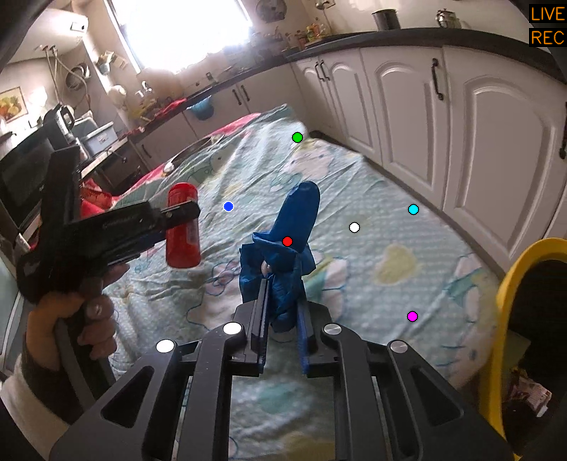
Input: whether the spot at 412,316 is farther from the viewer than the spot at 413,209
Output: No
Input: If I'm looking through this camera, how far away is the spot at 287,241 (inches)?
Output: 4 in
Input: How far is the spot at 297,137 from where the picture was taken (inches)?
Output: 13 in
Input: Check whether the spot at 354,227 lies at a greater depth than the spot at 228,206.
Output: No
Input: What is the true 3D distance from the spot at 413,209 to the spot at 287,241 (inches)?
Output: 5 in
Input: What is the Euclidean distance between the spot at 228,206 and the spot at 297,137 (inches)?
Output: 6 in
